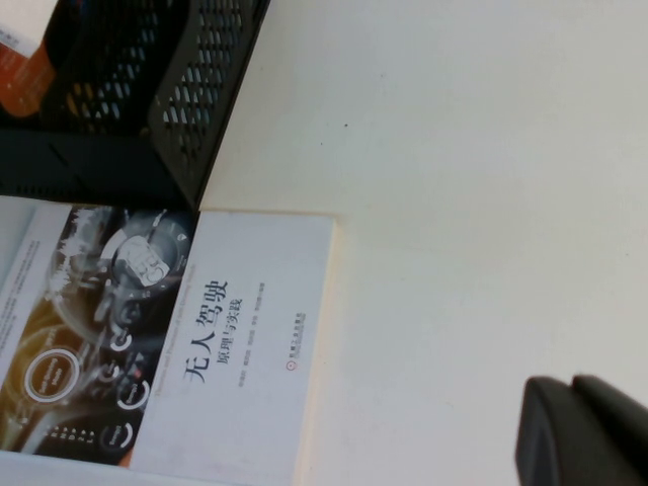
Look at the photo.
Please tell me the depth of point (x=222, y=142) as seen from the camera. [millimetres] Roughly is fine. Number only.
505
camera-to-point (x=460, y=34) minus camera-to-point (x=535, y=365), in millimetres? Roughly is fine. Number only.
146
Give me the depth of the bare table located at (x=456, y=203). [millimetres] Roughly is fine. Number only.
447
distance from camera to point (x=338, y=370), in millimetres? Roughly is fine. Number only.
397
Which is at less depth: point (x=566, y=313) or point (x=554, y=63)?
point (x=566, y=313)
please estimate depth for point (x=500, y=210)
[millimetres] Roughly is fine. Number only.
439
What is the direct line distance between the bare table located at (x=456, y=203) and point (x=222, y=142), in millimetres? Roughly is fine. Number only.
197
